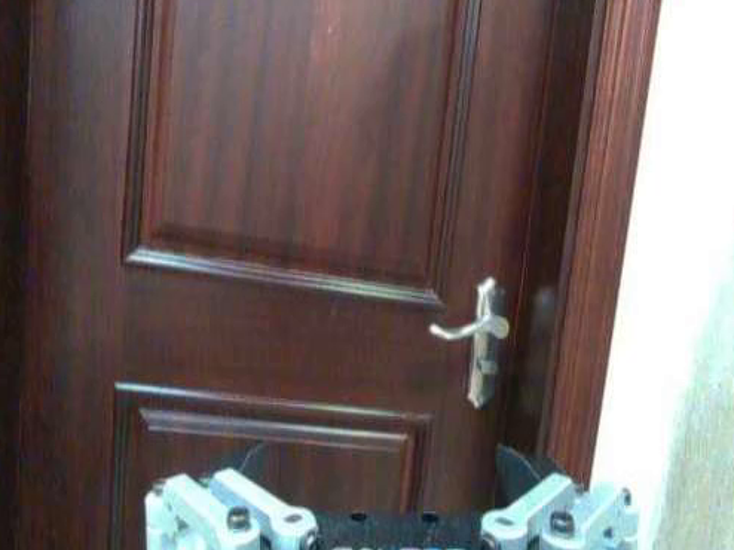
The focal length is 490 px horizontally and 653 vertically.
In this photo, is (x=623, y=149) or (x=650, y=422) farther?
(x=650, y=422)

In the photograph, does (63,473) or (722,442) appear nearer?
(63,473)

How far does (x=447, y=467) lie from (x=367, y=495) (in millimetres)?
127

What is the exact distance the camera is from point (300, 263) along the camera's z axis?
2.221 feet

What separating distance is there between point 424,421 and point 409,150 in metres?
0.299

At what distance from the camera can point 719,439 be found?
0.707m

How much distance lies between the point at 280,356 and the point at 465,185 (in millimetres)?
324

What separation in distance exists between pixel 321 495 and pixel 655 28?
2.108ft

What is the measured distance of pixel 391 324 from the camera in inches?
27.73

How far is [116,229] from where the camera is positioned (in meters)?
0.630

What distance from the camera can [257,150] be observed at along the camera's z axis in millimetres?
656

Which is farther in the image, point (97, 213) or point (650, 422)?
point (650, 422)

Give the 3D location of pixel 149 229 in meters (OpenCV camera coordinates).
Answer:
(-0.286, -0.045, 0.638)

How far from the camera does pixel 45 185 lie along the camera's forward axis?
60.6 cm

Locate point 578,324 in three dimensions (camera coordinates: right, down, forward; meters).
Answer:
(0.276, 0.048, 0.631)

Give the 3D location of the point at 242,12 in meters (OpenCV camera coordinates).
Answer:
(-0.162, -0.258, 0.640)

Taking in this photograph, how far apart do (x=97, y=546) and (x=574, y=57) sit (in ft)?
2.705

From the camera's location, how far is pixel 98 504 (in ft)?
2.140

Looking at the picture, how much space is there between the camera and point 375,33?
67.2 cm

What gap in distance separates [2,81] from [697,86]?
2.829 feet

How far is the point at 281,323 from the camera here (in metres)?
0.677
